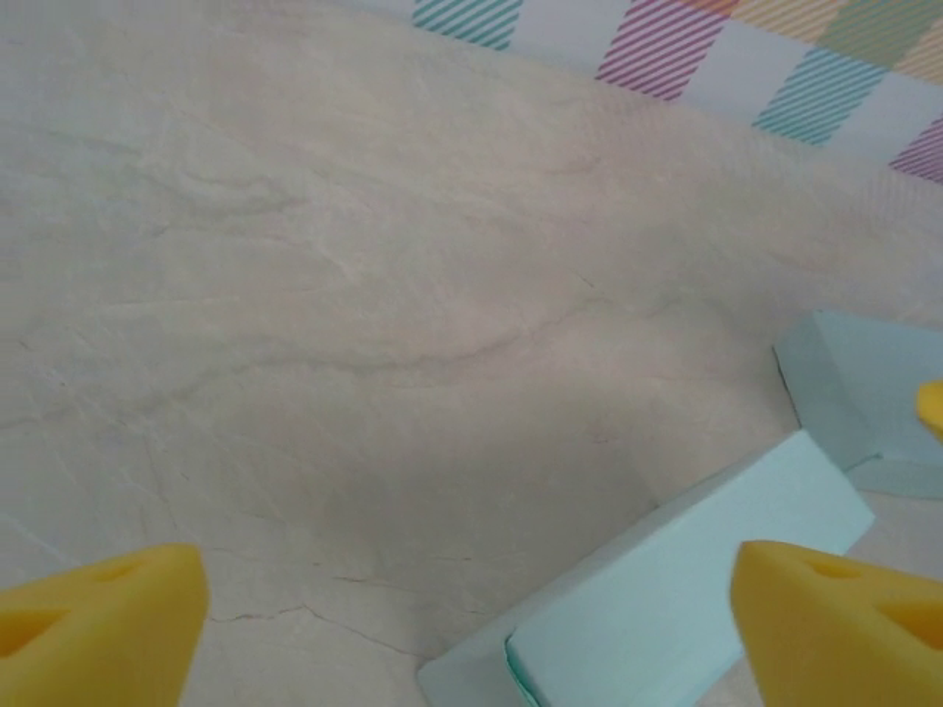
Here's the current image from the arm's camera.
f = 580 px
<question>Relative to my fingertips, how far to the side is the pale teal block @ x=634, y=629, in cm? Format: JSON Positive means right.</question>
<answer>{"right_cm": 4.7}</answer>
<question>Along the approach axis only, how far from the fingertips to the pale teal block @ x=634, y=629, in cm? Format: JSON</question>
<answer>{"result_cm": 4.3}</answer>
